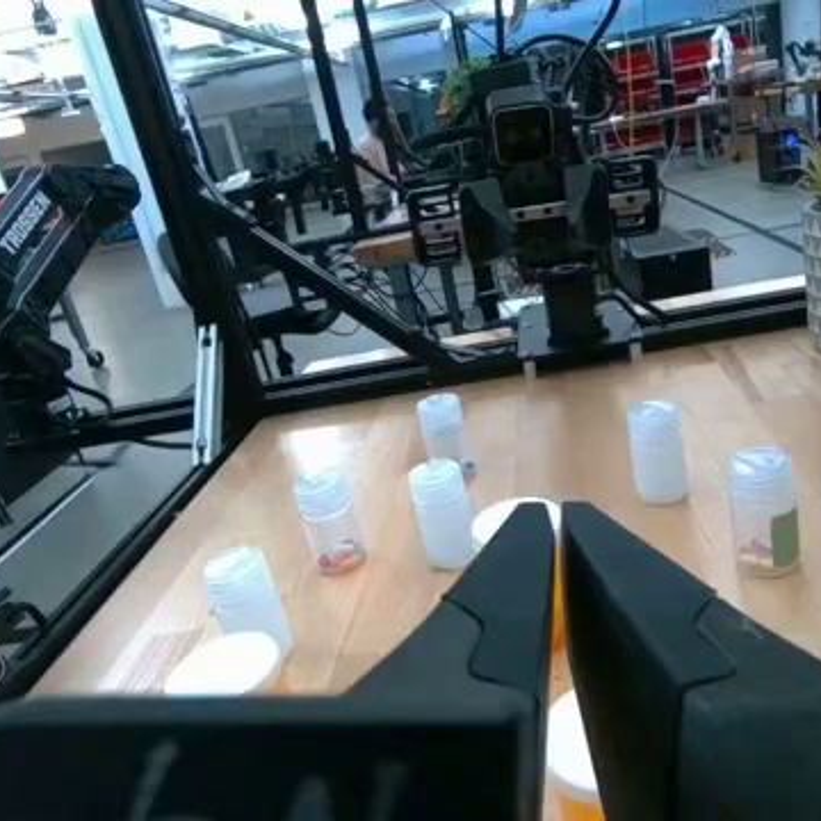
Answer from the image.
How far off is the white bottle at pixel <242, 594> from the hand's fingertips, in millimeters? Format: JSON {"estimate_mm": 317}
